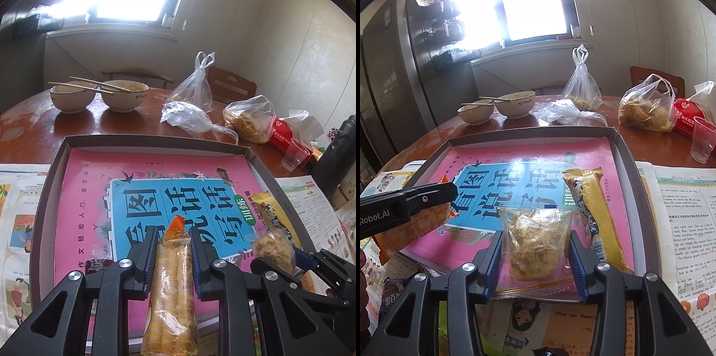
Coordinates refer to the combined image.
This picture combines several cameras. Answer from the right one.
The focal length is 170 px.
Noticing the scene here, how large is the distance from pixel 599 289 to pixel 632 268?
64 mm

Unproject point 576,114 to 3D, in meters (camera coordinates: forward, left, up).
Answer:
(0.286, -0.070, 0.116)

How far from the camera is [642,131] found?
30.5 cm

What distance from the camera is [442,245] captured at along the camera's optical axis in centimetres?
14.7

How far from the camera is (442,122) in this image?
86.2 cm

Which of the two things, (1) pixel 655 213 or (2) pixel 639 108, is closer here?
(1) pixel 655 213

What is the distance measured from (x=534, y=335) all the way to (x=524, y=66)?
136.8 centimetres

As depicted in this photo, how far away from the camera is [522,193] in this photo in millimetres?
190

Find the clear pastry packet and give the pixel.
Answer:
(536,246)

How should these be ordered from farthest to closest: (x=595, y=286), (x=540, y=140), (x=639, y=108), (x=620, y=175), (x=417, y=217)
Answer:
(x=639, y=108)
(x=540, y=140)
(x=620, y=175)
(x=417, y=217)
(x=595, y=286)

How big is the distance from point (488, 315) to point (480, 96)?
1447mm

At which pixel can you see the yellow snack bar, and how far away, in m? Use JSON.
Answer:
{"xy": [596, 216], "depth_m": 0.116}

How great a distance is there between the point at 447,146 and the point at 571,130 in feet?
0.757

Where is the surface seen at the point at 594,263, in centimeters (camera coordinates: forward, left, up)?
(7.7, -3.0, -4.5)

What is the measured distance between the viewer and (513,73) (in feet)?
3.612

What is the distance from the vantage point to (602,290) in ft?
0.197

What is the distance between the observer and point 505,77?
3.684ft

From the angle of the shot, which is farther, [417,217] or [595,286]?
[417,217]

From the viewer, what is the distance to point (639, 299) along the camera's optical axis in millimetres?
55
